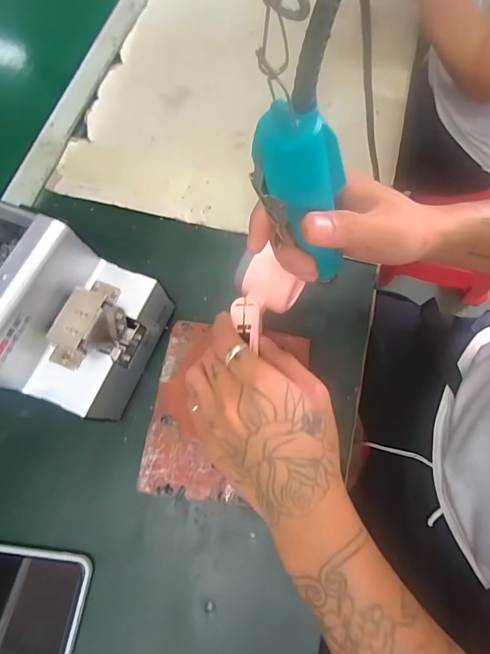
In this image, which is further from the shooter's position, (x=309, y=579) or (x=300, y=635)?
(x=300, y=635)

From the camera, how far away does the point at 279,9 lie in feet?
0.448

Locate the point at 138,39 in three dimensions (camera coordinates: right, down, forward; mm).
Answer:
(-147, -405, 518)

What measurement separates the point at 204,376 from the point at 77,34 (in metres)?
1.817

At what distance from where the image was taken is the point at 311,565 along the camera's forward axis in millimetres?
278

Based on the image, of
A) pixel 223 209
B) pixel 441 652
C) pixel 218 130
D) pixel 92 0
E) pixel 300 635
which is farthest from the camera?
pixel 92 0

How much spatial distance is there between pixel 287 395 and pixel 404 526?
0.308 metres

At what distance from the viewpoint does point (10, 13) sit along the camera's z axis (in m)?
1.378

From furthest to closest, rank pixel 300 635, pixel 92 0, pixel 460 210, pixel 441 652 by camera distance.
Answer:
pixel 92 0 > pixel 300 635 > pixel 460 210 > pixel 441 652

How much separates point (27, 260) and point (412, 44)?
56.4cm

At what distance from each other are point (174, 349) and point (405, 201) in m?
0.239

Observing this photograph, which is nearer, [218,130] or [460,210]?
[460,210]

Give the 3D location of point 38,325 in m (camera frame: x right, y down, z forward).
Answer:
(-0.160, -0.007, 0.337)

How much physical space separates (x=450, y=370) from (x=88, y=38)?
1839 mm

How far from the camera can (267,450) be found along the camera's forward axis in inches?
11.06

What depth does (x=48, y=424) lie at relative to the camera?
419mm

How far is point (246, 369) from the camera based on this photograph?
290 mm

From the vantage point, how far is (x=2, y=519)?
1.308 feet

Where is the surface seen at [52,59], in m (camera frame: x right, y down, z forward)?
(-0.779, -1.110, 1.577)

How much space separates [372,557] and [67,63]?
6.553 ft

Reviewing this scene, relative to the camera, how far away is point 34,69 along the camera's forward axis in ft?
5.218

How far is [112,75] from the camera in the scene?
505 mm

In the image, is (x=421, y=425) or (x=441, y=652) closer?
(x=441, y=652)
